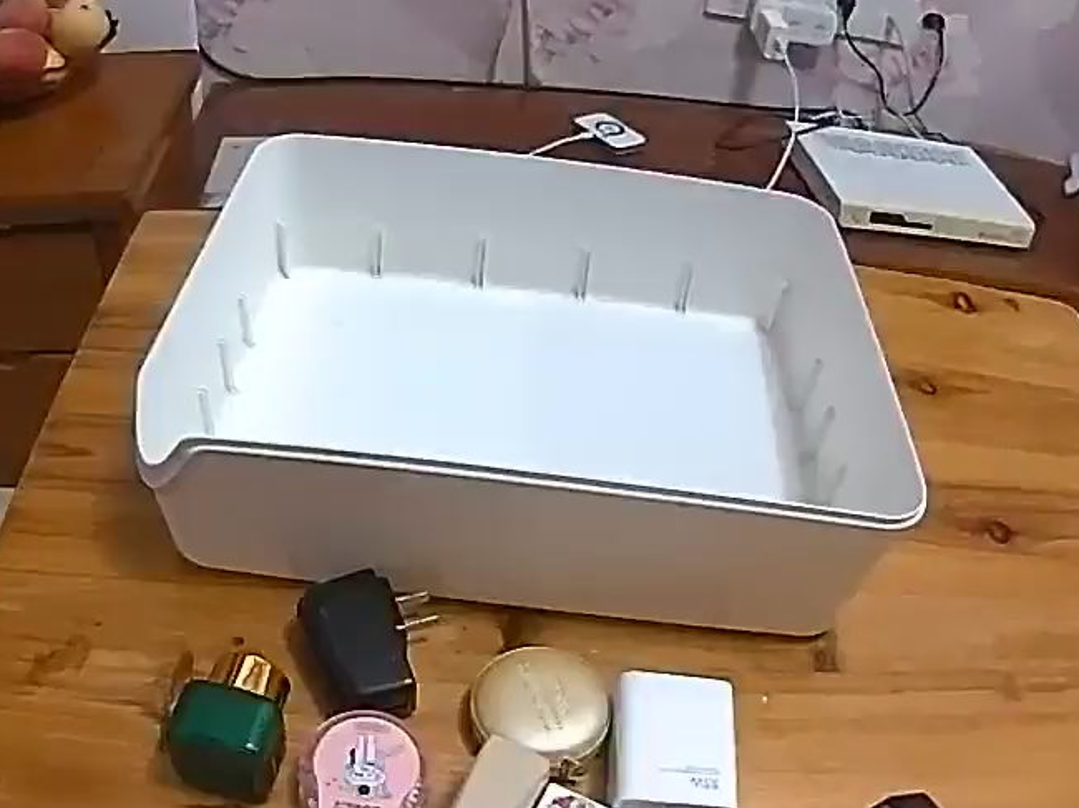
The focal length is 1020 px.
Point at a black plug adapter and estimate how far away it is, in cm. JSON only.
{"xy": [357, 641], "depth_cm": 37.7}
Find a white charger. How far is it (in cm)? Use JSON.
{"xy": [673, 757], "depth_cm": 34.5}
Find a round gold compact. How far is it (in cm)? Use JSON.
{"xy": [540, 707], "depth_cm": 36.8}
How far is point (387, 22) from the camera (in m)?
1.317
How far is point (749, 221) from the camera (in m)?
0.514
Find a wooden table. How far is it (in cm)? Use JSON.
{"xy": [1043, 599], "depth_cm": 43.1}
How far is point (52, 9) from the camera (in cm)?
106.9
